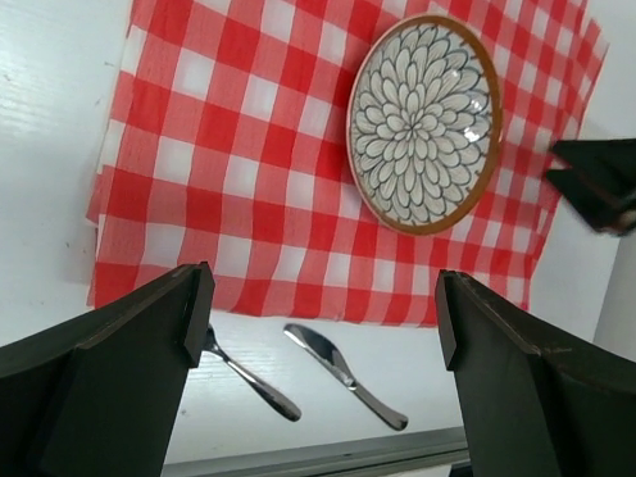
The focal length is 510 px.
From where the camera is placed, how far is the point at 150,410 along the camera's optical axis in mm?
116

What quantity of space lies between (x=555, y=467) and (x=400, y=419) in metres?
0.541

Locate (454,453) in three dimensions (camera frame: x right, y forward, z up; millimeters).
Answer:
(179, 658, -281)

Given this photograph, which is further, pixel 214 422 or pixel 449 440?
pixel 449 440

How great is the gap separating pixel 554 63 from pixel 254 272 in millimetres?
468

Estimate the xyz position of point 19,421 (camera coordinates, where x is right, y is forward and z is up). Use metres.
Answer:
(-0.040, 0.071, -0.025)

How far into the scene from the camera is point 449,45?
475 mm

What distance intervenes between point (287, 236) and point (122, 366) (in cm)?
32.7

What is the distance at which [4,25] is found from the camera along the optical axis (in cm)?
30.1

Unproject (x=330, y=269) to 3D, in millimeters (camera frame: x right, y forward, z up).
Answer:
(12, 462, -28)

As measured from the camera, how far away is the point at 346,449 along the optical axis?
0.542 m

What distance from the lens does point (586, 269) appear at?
2.509 feet

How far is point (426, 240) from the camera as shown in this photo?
1.760ft

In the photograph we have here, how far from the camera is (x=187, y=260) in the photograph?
0.377 meters

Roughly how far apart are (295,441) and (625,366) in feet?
1.522

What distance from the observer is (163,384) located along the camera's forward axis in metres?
0.123

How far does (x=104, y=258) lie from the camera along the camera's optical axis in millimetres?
340

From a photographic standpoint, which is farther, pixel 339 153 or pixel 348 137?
pixel 339 153

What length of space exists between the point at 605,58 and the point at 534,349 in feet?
2.457

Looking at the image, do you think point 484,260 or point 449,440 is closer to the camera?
point 484,260

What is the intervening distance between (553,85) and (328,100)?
1.139 ft

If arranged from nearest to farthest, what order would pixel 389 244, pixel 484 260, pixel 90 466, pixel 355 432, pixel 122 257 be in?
pixel 90 466 < pixel 122 257 < pixel 389 244 < pixel 355 432 < pixel 484 260

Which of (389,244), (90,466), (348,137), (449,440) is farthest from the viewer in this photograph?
(449,440)
